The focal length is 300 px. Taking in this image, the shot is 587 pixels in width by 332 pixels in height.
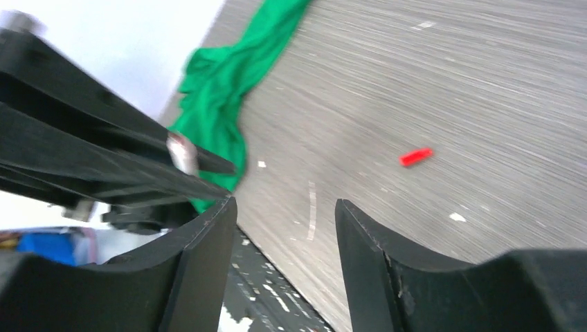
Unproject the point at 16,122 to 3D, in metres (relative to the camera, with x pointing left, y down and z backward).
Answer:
(0.113, -0.020, -0.123)

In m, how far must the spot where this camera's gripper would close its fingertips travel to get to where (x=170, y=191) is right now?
0.08

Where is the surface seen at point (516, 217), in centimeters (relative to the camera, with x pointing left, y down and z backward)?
(-21.7, 4.6, -28.5)

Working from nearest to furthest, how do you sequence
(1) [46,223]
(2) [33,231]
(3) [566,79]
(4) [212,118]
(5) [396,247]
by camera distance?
1. (5) [396,247]
2. (3) [566,79]
3. (1) [46,223]
4. (4) [212,118]
5. (2) [33,231]

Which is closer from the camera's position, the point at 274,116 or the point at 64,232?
the point at 274,116

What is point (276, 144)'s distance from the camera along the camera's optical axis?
0.47m

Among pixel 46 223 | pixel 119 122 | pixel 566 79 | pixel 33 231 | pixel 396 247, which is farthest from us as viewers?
pixel 33 231

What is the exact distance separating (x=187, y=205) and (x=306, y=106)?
25.9 cm

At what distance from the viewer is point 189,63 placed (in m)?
0.54

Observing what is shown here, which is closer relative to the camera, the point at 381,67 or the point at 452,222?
the point at 452,222

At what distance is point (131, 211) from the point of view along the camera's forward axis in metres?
0.41

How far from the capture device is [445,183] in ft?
1.06

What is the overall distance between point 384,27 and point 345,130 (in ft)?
0.49

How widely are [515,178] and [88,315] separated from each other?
353mm

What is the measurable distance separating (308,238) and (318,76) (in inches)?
9.34

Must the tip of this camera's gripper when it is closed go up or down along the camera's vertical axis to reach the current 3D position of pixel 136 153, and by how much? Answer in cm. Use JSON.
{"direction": "up", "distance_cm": 2.8}

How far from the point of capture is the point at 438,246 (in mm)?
316

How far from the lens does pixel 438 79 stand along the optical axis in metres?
0.35

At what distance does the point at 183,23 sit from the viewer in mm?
651

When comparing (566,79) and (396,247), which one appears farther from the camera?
(566,79)

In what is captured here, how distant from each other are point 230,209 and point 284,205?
0.30 meters

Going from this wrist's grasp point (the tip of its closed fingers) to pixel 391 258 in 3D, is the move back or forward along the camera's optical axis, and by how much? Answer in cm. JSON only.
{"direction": "back", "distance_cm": 7.5}

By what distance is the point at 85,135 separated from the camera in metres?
0.16

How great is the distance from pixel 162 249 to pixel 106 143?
0.12 m

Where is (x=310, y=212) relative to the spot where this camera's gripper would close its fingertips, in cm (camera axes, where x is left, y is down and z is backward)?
(-3.1, 4.0, -25.8)

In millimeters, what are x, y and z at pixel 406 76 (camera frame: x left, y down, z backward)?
(-146, -117, -373)

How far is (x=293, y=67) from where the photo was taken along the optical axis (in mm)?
479
